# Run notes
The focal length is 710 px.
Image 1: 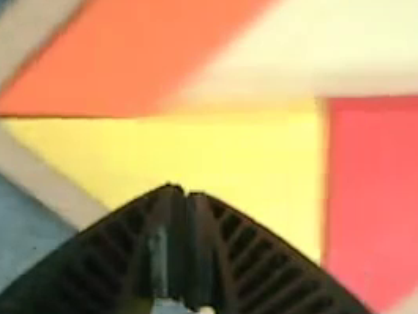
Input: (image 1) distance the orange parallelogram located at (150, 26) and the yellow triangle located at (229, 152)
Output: 0.032 m
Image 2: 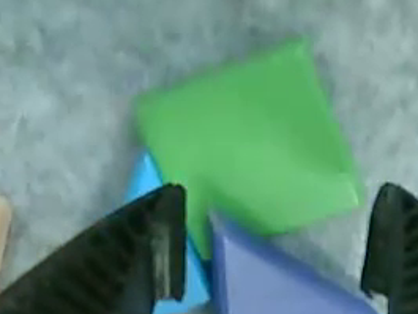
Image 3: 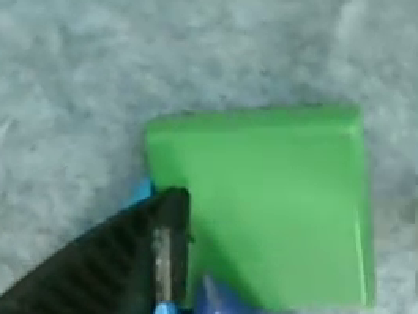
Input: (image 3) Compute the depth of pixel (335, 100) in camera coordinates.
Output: 0.113 m
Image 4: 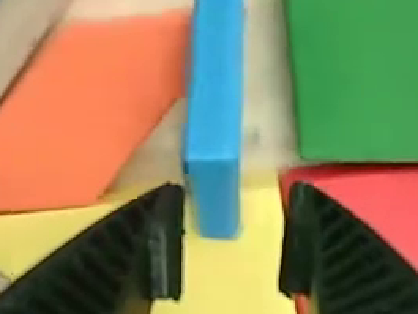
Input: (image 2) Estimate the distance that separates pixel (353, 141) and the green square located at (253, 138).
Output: 0.022 m
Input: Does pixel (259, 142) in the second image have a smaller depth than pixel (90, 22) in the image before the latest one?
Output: No
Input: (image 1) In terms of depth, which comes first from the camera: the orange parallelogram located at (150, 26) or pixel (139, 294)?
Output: Pixel (139, 294)
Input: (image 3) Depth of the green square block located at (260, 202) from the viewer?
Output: 0.115 m
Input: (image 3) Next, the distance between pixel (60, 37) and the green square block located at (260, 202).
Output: 0.041 m
